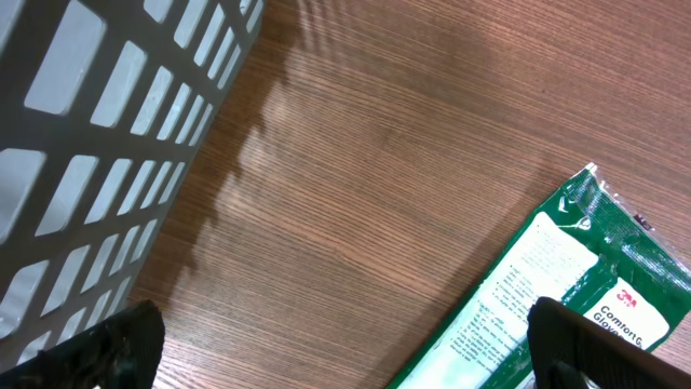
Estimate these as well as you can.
Input: What's the difference between how far the point at column 343, row 37 is and how far the point at column 66, row 280 is from the camera? I need it in mm. No need to be exact.
Output: About 118 mm.
Input: What's the difference between how far the point at column 655, row 65 is and how far the point at column 43, row 172 is from the camera? I need it in mm. No need to be exact.
Output: About 168 mm.
Input: Would you say the point at column 211, row 300 lies more than 300 mm from where the camera is? Answer yes or no.
Output: No
Input: Along the viewing direction, how far away is the point at column 644, row 346? I need it in mm. No need to be exact.
Output: Maybe 248 mm.
Input: Between the point at column 644, row 346 and the point at column 451, row 272, how far is it? I need it in mm. No need to be exact.
Output: Around 145 mm.
